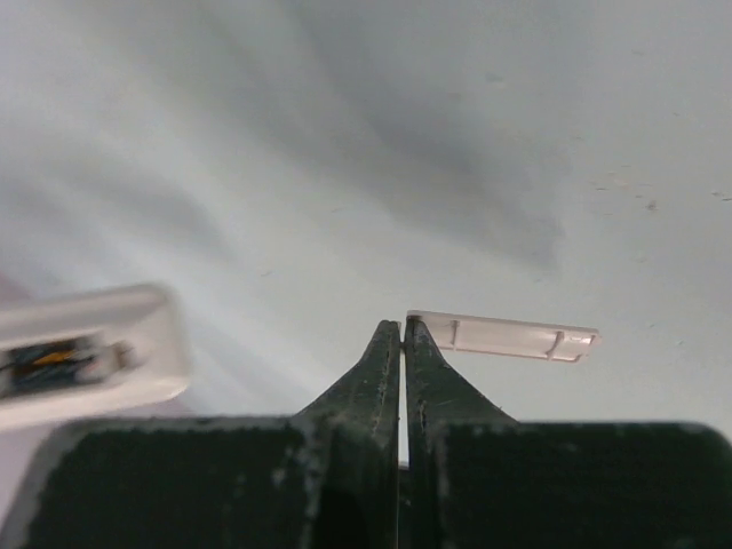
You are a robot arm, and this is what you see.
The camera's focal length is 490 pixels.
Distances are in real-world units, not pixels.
Question: Give me the direct distance from the spot at pixel <613, 511> to the spot at pixel <333, 204>.
Answer: 18.8cm

Question: From the viewpoint of this shot, is the spot at pixel <533, 482> under 7cm away?
Answer: Yes

Question: So how far away from us is the spot at pixel <622, 400> in this picture?
Answer: 21.4cm

Question: Checking: how far is the spot at pixel <613, 511> from my camera right now?
Answer: 2.9cm

Question: how far away is the spot at pixel <333, 204> from the camera in this shot
Answer: 21.0cm

Question: Which lies at a shorter distance from the camera: the spot at pixel <332, 78> or the spot at pixel <281, 358>?
Answer: The spot at pixel <332, 78>

Question: From where this photo was taken, how far away is the spot at pixel <419, 104>?
Answer: 15.6cm

